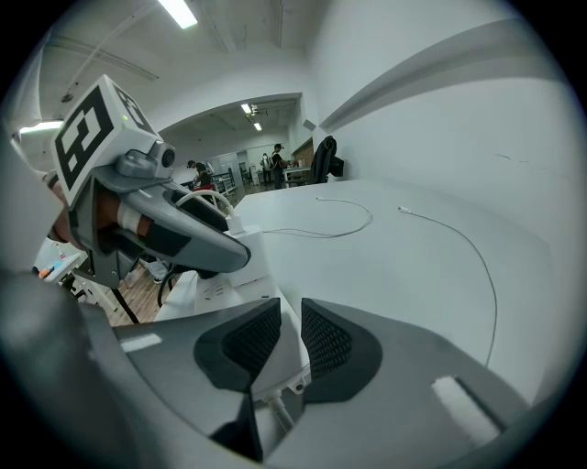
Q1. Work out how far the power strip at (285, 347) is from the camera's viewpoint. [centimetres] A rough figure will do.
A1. 9 cm

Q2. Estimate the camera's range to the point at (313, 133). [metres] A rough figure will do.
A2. 2.40 m

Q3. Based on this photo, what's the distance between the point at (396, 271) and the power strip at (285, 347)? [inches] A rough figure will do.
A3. 6 in

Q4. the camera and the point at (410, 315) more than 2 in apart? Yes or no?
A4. Yes

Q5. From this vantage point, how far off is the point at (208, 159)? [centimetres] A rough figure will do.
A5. 481 cm

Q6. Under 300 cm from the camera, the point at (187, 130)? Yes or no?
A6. No

